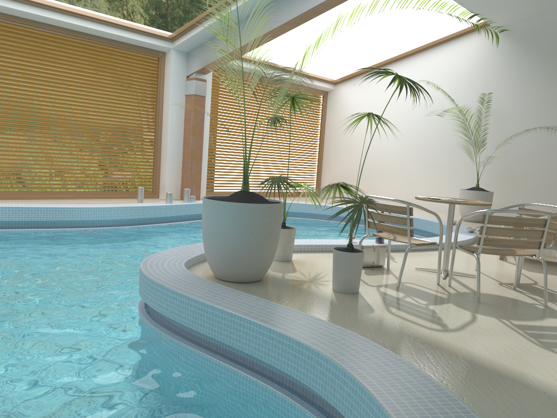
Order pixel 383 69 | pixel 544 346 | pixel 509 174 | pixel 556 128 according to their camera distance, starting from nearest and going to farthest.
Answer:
pixel 544 346, pixel 383 69, pixel 556 128, pixel 509 174

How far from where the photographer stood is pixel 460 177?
36.4 ft

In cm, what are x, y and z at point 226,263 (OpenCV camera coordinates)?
(-40, 42, 371)

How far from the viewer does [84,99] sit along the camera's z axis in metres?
9.06

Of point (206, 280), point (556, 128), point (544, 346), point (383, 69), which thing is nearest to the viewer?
point (544, 346)

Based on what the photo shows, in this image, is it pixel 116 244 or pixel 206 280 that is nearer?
pixel 206 280

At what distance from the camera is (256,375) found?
277 cm

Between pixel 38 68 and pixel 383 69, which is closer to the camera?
pixel 383 69

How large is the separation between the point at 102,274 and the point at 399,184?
29.3ft

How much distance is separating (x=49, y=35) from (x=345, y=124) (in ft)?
25.0

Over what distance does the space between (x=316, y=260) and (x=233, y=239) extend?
1479 mm

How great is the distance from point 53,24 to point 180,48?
2.41 metres

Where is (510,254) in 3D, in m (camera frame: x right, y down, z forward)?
(1.88, 0.37, 3.91)

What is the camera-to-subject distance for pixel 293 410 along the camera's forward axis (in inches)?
95.4

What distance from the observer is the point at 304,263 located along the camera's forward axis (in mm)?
4722

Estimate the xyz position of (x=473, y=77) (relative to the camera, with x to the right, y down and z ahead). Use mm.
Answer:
(4385, -2966, 10847)

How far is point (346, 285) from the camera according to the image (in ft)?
12.1

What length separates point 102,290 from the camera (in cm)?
421

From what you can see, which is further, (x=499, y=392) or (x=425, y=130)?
(x=425, y=130)

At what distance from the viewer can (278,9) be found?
26.7 feet

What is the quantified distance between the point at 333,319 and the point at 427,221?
6295mm

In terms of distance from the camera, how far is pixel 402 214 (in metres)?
4.03

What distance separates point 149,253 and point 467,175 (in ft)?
25.9
